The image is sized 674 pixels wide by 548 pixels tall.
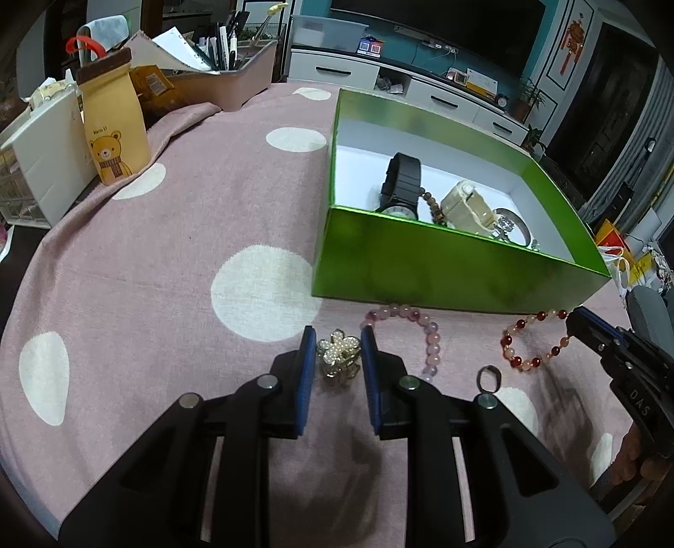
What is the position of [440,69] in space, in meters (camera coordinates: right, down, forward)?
(0.839, -1.594, 1.514)

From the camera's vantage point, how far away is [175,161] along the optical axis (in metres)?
0.219

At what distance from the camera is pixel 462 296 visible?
158 mm

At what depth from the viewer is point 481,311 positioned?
0.179 metres

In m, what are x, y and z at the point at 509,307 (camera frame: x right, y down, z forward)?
(0.139, 0.033, 0.173)

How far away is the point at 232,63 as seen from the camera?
0.899ft

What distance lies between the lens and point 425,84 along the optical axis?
1.409 meters

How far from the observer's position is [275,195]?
0.210 meters

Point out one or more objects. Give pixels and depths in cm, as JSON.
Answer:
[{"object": "gold pearl flower brooch", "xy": [339, 358], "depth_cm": 11.8}, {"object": "pink polka-dot tablecloth", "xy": [168, 252], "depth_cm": 15.7}]

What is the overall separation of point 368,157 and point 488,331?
0.218m

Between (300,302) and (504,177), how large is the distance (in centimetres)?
32.3

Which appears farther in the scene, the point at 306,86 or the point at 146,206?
the point at 306,86

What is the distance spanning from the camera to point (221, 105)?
30.1 cm

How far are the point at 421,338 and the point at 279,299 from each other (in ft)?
0.308

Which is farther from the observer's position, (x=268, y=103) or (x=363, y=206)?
(x=268, y=103)

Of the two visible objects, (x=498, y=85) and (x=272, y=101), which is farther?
(x=498, y=85)

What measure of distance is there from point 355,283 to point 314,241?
0.056 m

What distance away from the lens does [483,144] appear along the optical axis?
0.257 metres
